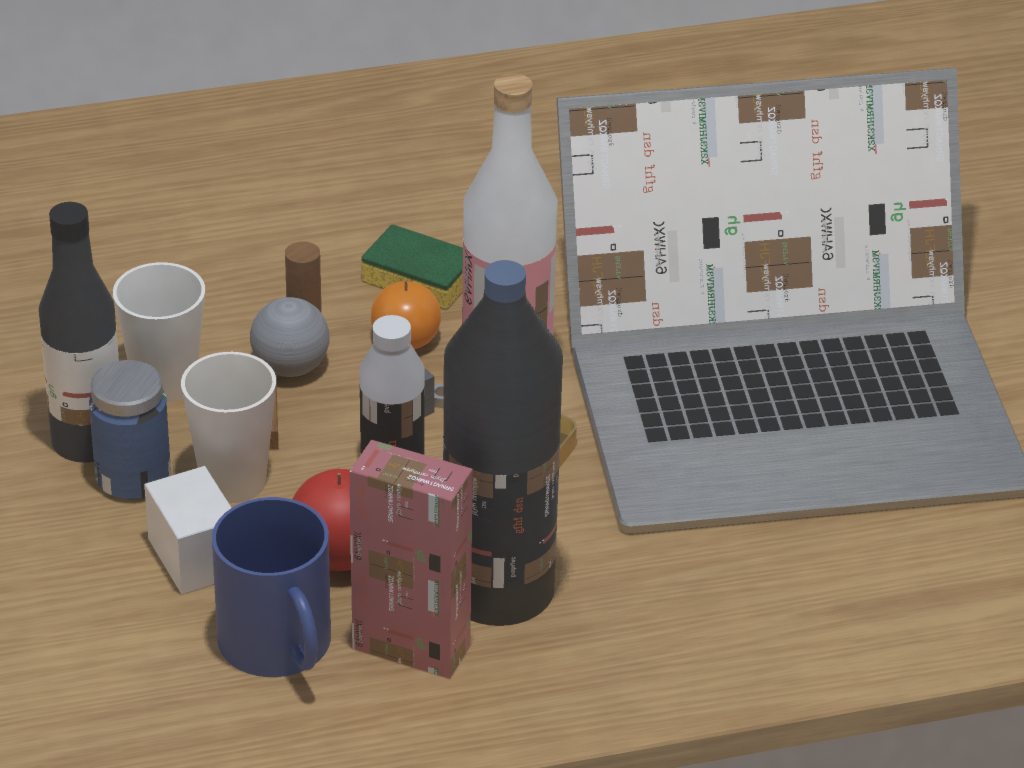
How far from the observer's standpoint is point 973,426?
268.6 cm

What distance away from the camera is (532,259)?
2.617 metres

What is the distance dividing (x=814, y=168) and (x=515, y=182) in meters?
0.311

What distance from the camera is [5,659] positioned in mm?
2473

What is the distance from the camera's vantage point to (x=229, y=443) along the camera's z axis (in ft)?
8.412

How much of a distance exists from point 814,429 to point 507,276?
0.437 m

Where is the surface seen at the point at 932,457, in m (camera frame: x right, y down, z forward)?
(0.344, 0.060, 2.655)

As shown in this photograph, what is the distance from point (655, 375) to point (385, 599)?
0.398 meters

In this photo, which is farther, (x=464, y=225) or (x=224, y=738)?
(x=464, y=225)

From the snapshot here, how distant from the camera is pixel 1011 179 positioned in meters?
2.975

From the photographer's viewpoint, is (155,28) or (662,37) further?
(155,28)

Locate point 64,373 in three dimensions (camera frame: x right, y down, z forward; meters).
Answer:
(-0.357, -0.008, 2.591)

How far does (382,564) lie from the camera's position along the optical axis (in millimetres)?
2418

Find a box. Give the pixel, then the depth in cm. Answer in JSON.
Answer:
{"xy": [411, 558], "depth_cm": 240.2}

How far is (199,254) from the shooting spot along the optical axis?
2.866 metres

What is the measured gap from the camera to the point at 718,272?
9.068 feet

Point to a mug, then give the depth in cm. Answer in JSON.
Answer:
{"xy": [272, 586], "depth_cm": 240.3}

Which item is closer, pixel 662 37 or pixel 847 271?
pixel 847 271

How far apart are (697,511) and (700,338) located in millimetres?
221
